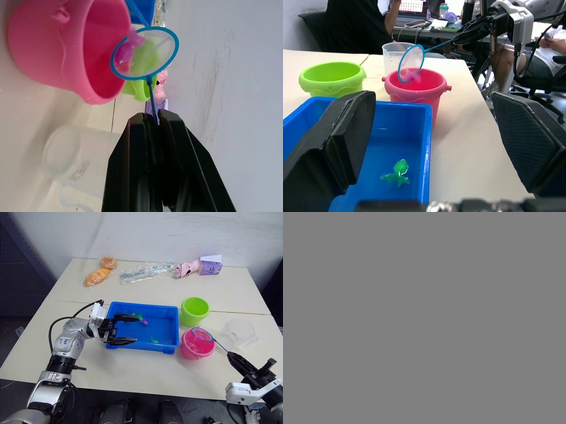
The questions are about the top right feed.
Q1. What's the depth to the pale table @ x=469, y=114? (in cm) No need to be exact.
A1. Around 37 centimeters.

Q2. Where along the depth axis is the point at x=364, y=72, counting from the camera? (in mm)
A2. 335 millimeters from the camera.

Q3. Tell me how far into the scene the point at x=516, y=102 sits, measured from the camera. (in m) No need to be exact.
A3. Somewhere near 0.08 meters.

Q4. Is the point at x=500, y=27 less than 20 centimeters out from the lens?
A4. no

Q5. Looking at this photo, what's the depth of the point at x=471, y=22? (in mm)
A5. The depth is 323 millimeters.

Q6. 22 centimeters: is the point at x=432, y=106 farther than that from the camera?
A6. yes

